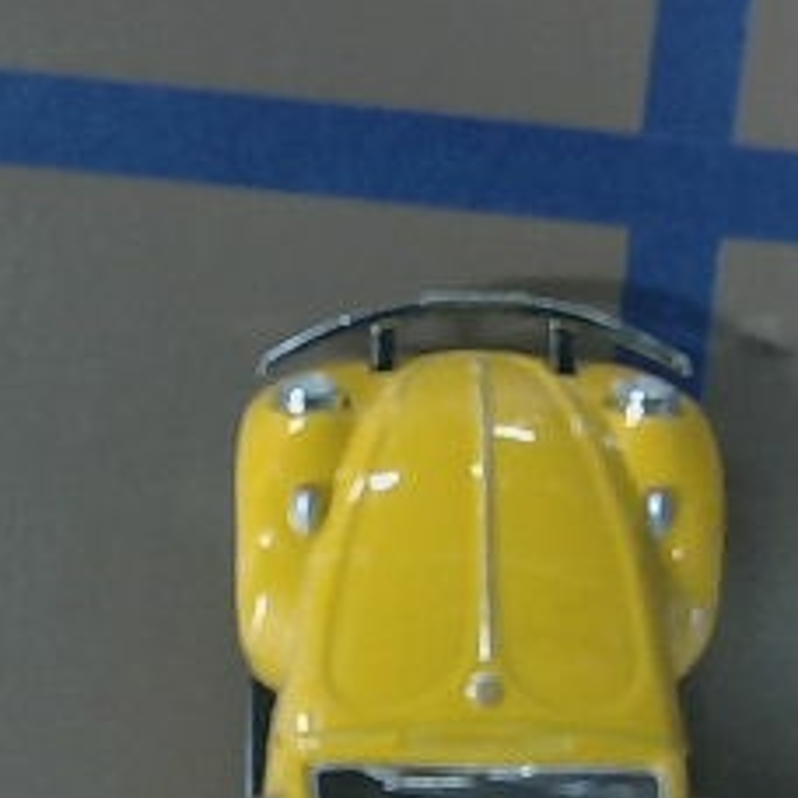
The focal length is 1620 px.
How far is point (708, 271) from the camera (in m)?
0.177
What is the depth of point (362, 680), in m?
0.143
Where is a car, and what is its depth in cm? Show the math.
Pixel: (481, 512)
Edge pixels: (253, 785), (684, 785)
Size in the image = 684 - 253 = 431 px
Actual size: about 3.8 cm
Distance from the camera = focal length * actual size / size in the image = 1620 * 3.8 / 431 = 14.3 cm
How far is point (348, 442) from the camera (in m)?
0.156
